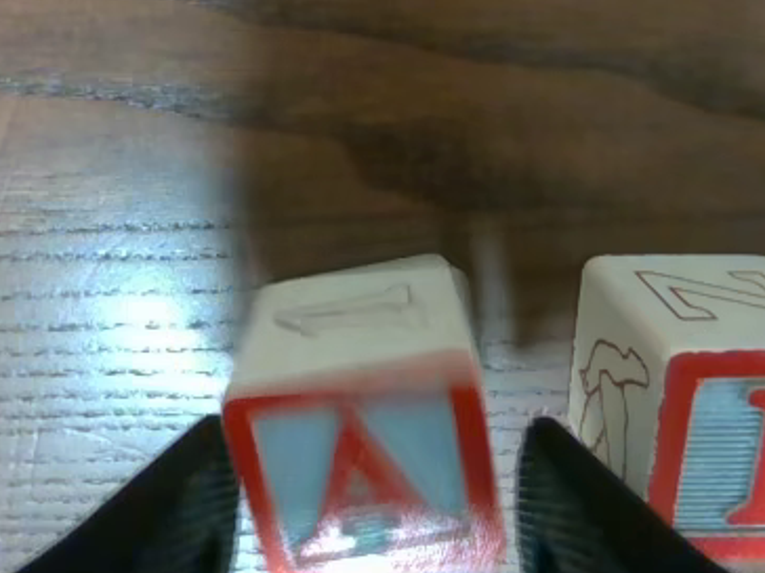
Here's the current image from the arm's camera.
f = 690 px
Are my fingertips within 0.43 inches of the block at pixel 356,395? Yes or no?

no

